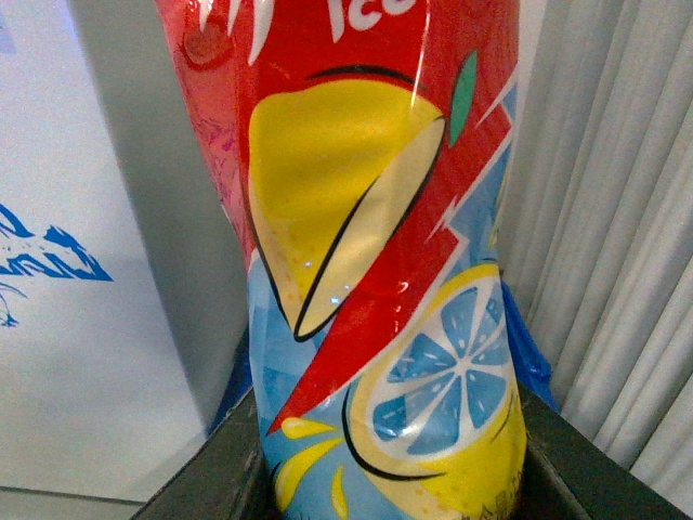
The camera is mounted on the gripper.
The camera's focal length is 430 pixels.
[request] Looking at this photo, is pixel x=560, y=130 farther from the camera than pixel x=655, y=24? Answer yes or no.
[reply] yes
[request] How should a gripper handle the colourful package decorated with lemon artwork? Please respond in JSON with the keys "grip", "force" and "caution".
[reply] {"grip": "hold the package from both sides around its body", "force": "gentle to moderate", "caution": "avoid squeezing hard or puncturing the wrapping"}
[request] How far off is pixel x=592, y=294 from the spot at x=380, y=271? Reply in plain English.
[reply] The spot at x=380, y=271 and pixel x=592, y=294 sit about 51.8 centimetres from each other.
[request] What distance separates pixel x=73, y=151 from pixel x=357, y=270? Reply in plain English.
[reply] The actual distance between pixel x=73, y=151 and pixel x=357, y=270 is close to 27.7 centimetres.
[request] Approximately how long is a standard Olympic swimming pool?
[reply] A standard Olympic swimming pool is 50 metres long.
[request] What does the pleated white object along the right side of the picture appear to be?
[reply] It appears to be a curtain hanging in vertical folds.
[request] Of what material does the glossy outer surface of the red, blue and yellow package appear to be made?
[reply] Thin, shiny plastic film
[request] quick q: pixel x=592, y=294 farther from cam than the spot at x=380, y=271? Answer yes or no.
[reply] yes
